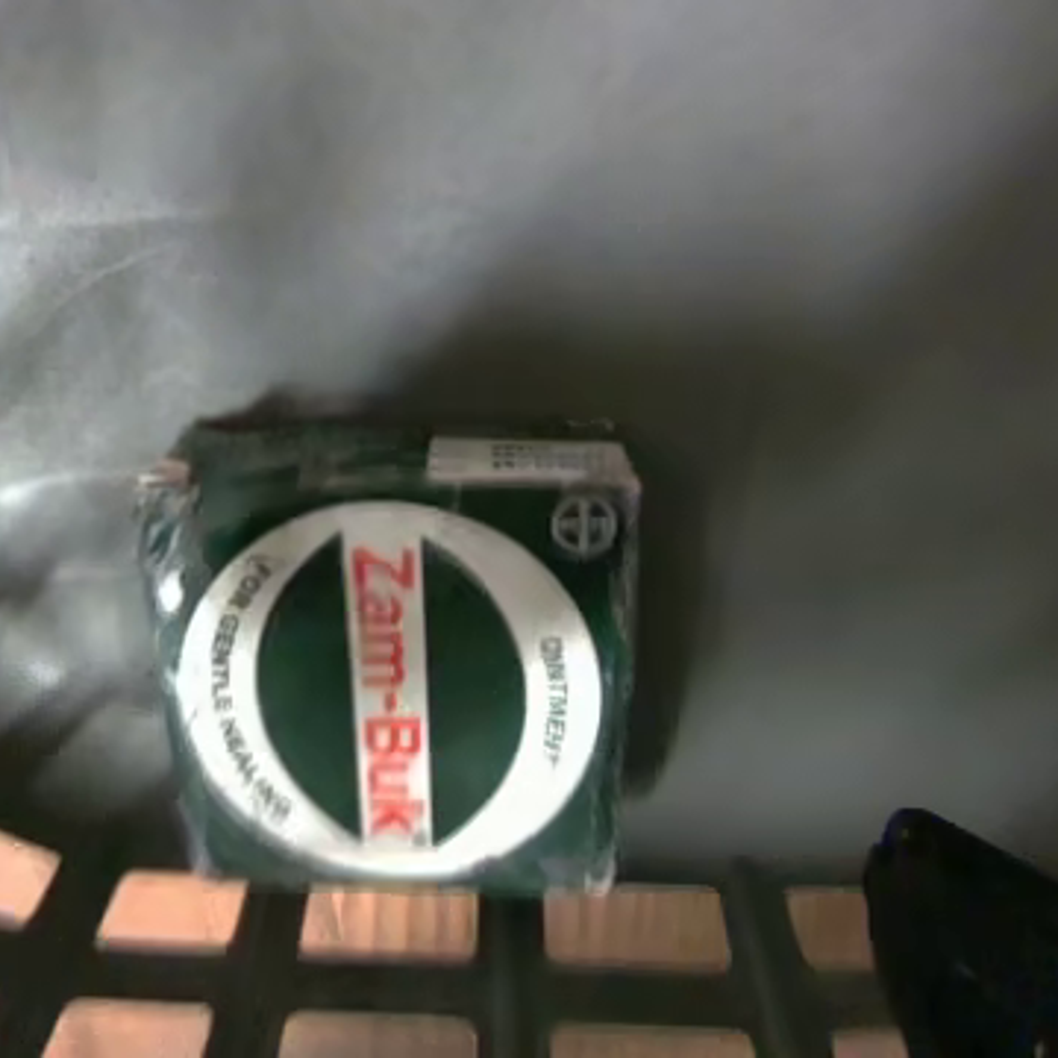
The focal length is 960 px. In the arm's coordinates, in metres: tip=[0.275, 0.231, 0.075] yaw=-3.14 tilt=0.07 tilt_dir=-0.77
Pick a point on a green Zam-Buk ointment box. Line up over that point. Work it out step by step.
Green Zam-Buk ointment box: at (398, 653)
Going straight down, the gripper lands at: (404, 689)
Gap right in the picture ≈ -0.001 m
Gap up in the picture ≈ 0.005 m
Picture right, in the arm's axes = (cos(yaw), sin(yaw)) = (cos(-3.14), sin(-3.14)) = (-1.000, -0.002)
Picture up, in the arm's axes = (-sin(yaw), cos(yaw)) = (0.002, -1.000)
Move = gap right × picture right + gap up × picture up = -0.001 × (-1.000, -0.002) + 0.005 × (0.002, -1.000) = (0.001, -0.005) m
Target = tip + move = (0.275, 0.231) + (0.001, -0.005) = (0.276, 0.226) m
Distance to move = √(0.001² + (-0.005)²) = 0.005 m
Lined up already (within 0.02 m)? 0.005 < 0.02, so yes
